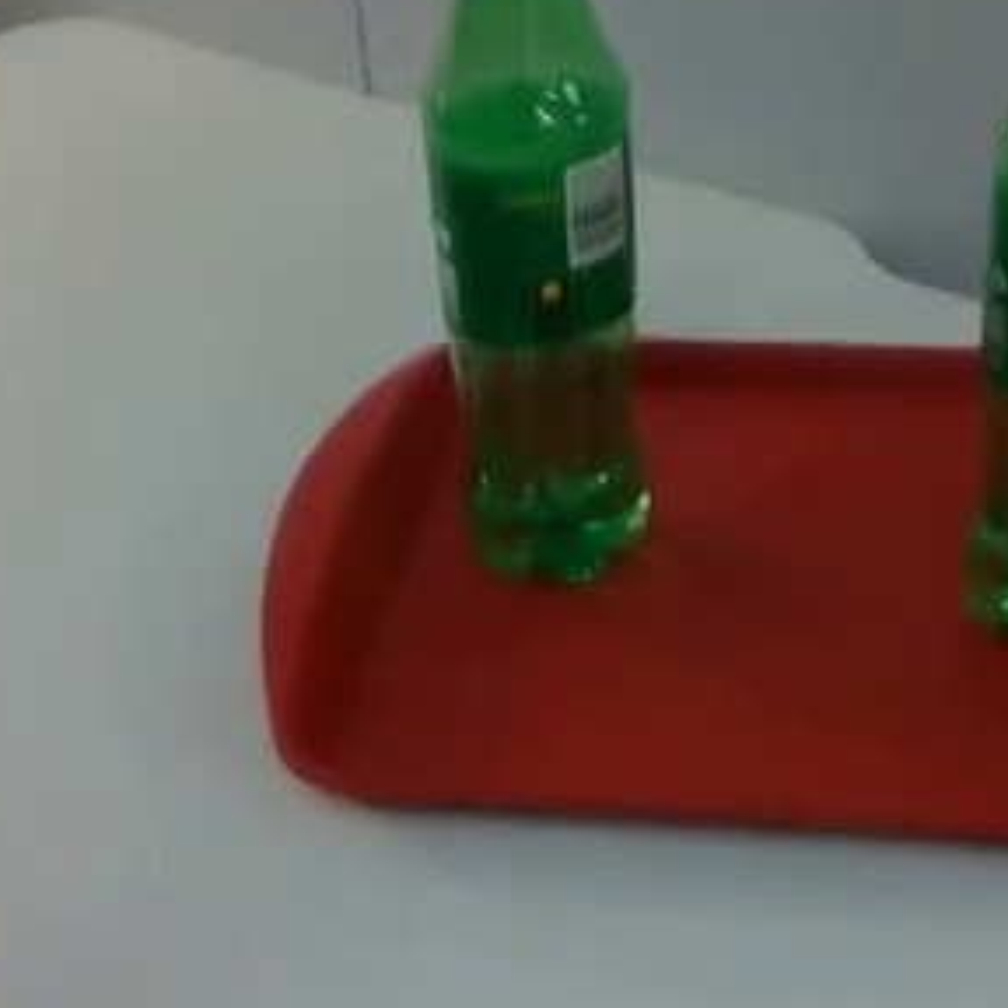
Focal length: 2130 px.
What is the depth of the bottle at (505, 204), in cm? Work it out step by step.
Physical span ≈ 5.9 cm
Endpoints: (436, 208), (632, 197)
Span in pixels = √((632 − 436)² + (208 − 197)²) = 196 px
Distance from the camera = focal length × physical span ÷ span in pixels = 2130 × 5.9 ÷ 196 = 64.1 cm
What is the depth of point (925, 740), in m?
0.64
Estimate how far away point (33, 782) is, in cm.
64.9
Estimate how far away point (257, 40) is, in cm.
105.7
